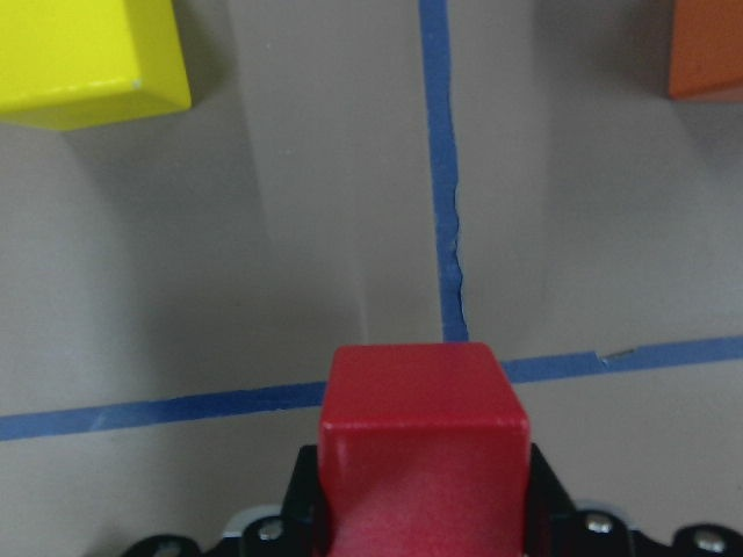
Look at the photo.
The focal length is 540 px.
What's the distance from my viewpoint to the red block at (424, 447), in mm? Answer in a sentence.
I'd say 129 mm.

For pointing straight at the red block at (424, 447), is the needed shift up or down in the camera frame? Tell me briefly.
Up, in the image.

